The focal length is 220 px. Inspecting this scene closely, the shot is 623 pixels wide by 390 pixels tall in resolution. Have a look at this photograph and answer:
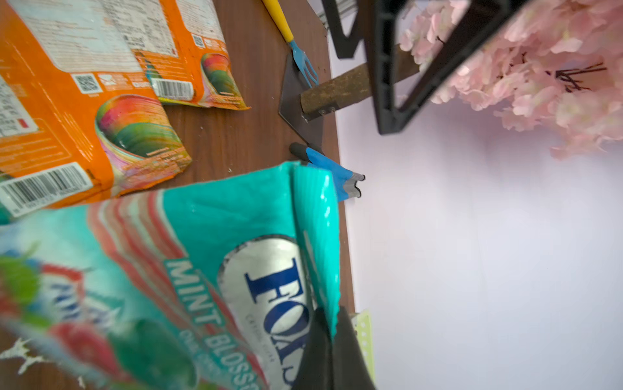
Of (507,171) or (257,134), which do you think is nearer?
(257,134)

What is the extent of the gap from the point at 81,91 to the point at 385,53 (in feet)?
0.727

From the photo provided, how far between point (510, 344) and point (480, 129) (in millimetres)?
406

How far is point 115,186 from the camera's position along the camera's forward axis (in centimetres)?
17.3

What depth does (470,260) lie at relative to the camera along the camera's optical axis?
1.509ft

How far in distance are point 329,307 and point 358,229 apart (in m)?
0.519

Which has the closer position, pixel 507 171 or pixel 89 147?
pixel 89 147

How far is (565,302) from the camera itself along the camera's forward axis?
38.7 cm

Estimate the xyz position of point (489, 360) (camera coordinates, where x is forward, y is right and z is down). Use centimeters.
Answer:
(43.2, 33.5, 30.3)

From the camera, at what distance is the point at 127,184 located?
0.595ft

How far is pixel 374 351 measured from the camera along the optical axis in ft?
1.760

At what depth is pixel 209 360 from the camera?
4.10 inches

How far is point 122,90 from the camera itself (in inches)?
7.29

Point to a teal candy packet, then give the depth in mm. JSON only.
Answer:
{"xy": [202, 270], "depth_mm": 86}

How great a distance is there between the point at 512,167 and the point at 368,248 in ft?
1.124

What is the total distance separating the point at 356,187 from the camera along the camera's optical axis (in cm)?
58.7

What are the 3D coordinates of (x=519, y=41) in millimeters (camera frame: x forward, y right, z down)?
(252, 230, -169)

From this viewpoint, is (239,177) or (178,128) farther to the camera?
(178,128)
